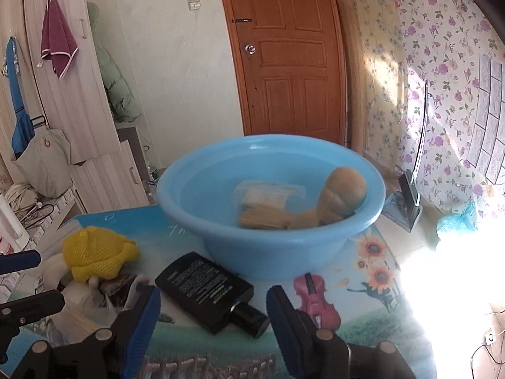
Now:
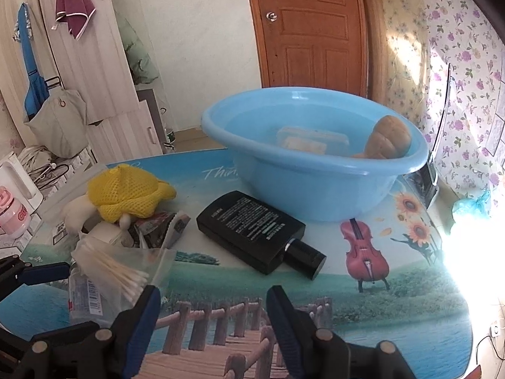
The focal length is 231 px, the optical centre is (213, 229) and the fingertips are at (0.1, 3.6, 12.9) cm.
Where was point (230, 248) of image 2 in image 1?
[182, 309]
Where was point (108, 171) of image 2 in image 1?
[79, 233]
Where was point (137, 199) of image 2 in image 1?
[103, 263]
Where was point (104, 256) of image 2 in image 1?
[76, 314]
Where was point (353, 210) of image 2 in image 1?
[306, 266]
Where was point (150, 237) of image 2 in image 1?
[114, 298]
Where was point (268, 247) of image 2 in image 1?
[213, 310]
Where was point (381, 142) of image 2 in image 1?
[330, 199]
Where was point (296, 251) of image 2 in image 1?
[241, 313]
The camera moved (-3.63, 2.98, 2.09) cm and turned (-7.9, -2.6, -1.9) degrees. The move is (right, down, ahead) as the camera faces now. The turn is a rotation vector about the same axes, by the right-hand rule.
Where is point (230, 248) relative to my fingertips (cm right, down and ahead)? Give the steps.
In image 1: (182, 309)
Lens distortion: small
With the camera's turn undone = (182, 309) rotated by (7.9, 2.6, 1.9) degrees = (192, 274)
Disparity in x = 192 - 230 = -38 px
Pixels from centre = 192 - 213 = -21 px
Depth = (focal length × move right - pixels from centre × move ahead) / disparity = (231 × (-3.63) - (-21) × 2.09) / (-38) = (-838.53 - (-43.89)) / (-38) = -794.64 / (-38) = 20.9 cm
Right of the camera = (x - centre x) × depth / focal length = (230 - 213) × 20.9 / 231 = 1.5 cm
Down from the camera = (y - centre y) × depth / focal length = (248 - 229) × 20.9 / 231 = 1.7 cm
From the fingertips = (right, down, depth) - fingertips = (1.5, 1.7, 20.9) - (0.1, 3.6, 12.9) = (1.4, -1.9, 8.0) cm
Between the fingers? no
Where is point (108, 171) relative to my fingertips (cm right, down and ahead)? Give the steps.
In image 1: (79, 233)
Lens distortion: too large to triangulate
Depth by eye ≈ 23.1 cm
Right of the camera ≈ -11.6 cm
Down from the camera ≈ -6.3 cm
From the fingertips = (right, down, depth) - fingertips = (-11.6, -6.3, 23.1) - (0.1, 3.6, 12.9) = (-11.7, -9.9, 10.2) cm
Between the fingers? no
